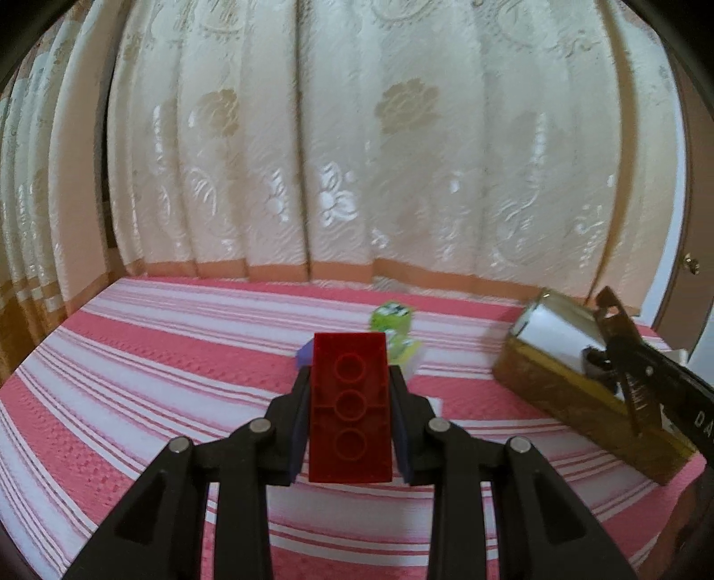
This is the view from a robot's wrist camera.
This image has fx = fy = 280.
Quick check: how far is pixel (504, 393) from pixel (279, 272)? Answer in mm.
334 millimeters
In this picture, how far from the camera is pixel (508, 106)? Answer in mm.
253 millimeters
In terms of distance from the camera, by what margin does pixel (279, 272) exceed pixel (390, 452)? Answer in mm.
306 millimeters
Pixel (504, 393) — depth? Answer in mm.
224 millimeters
